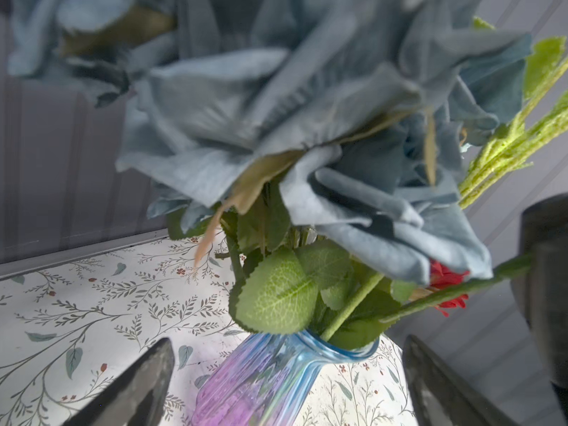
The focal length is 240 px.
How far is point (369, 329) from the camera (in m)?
0.188
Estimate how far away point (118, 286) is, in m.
0.356
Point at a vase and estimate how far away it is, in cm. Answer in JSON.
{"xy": [254, 392], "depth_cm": 20.9}
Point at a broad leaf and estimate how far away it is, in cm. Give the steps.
Location: (278, 298)
Edges: (264, 332), (297, 257)
Apparent span = √((297 - 264)² + (332 - 257)²) = 82 px
True span ≈ 3.8 cm
Depth = focal length × true span / apparent span = 240 × 3.8 / 82 = 11.1 cm
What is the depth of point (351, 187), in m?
0.068
